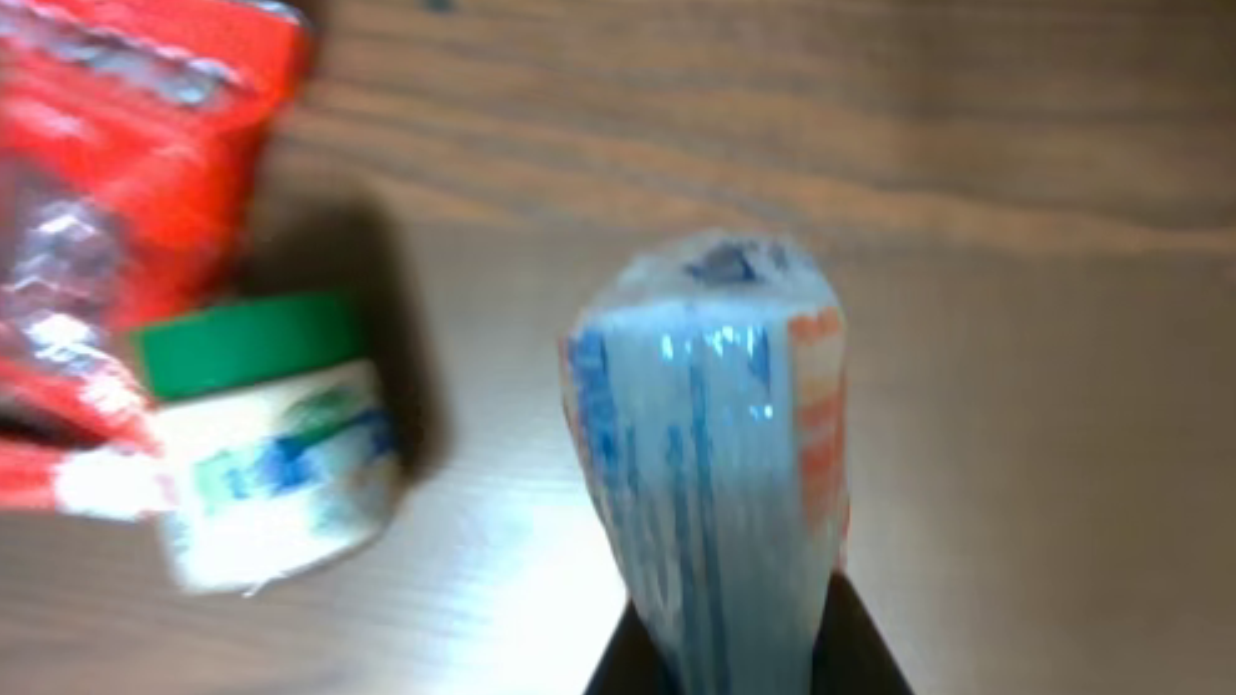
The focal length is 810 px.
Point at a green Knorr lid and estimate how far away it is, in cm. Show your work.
Position in the image: (252, 342)
Edges: (240, 304), (259, 382)
Apparent size = sqrt((259 - 240)^2 + (382 - 304)^2) = 80 px
Actual size: about 2.4 cm
Distance = focal length * actual size / apparent size = 810 * 2.4 / 80 = 24.3 cm
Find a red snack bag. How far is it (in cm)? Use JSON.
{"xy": [148, 61], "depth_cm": 25.6}
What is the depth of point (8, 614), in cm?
32.0
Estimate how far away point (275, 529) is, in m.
0.239
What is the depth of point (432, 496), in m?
0.302
